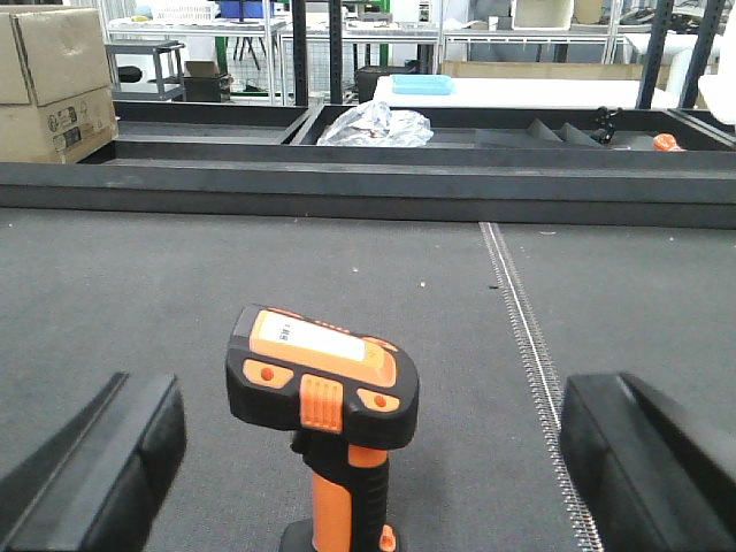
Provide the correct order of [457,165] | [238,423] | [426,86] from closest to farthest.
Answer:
[238,423]
[457,165]
[426,86]

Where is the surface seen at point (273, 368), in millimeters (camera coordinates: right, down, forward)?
(-44, 55, 279)

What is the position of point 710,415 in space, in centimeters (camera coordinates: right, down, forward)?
(30.5, 14.1, 50.3)

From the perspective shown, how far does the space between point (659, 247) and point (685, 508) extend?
0.826 m

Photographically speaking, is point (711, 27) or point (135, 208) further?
point (711, 27)

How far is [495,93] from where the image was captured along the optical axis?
2.221 m

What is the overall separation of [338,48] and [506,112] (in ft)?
1.958

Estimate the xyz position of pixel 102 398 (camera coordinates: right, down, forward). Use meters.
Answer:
(-0.045, 0.025, 0.099)

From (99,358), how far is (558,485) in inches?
17.57

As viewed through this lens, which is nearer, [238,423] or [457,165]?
[238,423]

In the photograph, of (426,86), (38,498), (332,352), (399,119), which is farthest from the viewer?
(426,86)

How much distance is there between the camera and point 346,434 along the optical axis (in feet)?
0.931

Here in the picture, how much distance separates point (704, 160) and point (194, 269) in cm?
98.3

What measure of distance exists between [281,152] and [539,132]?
101.5 centimetres

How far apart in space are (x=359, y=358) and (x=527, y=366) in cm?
32.5

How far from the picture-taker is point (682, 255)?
79.1 cm

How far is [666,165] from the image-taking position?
112.3 centimetres

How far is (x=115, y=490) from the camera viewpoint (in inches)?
3.21

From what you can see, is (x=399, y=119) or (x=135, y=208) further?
(x=399, y=119)

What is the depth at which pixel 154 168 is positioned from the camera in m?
0.901

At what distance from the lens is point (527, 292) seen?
70.1cm

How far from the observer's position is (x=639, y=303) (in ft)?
2.232

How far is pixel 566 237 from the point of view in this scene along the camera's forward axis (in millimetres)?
847
